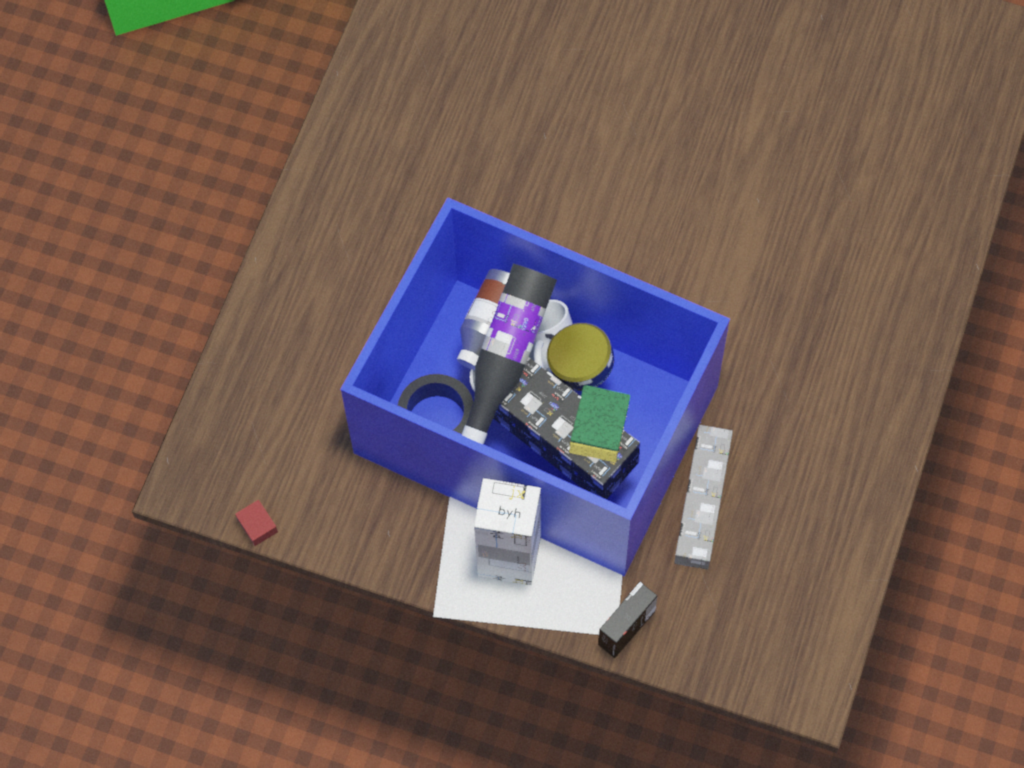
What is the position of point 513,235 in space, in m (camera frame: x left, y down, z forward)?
(-0.002, -0.192, 2.964)

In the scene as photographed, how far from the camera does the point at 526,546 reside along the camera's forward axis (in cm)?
286.2

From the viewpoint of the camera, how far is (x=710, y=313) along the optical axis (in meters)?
2.913

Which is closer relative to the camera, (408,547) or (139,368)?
(408,547)

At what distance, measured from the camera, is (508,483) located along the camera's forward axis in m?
2.849

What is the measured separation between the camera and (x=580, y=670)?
3.578 m

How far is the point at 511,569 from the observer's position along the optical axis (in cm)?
295.6

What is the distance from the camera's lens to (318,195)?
3235 millimetres

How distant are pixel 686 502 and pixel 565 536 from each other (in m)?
0.168

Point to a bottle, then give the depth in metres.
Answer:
(507, 345), 2.892 metres

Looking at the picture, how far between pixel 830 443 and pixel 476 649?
0.782 metres

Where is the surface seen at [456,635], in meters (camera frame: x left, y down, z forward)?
(0.087, 0.395, 3.603)

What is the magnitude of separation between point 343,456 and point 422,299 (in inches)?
9.41

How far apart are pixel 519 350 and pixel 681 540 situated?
0.337 metres

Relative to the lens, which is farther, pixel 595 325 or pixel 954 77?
pixel 954 77

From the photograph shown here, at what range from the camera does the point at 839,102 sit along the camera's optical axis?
3.284 metres

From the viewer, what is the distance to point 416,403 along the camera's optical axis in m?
3.099

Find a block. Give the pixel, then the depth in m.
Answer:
(256, 523), 3.018 m
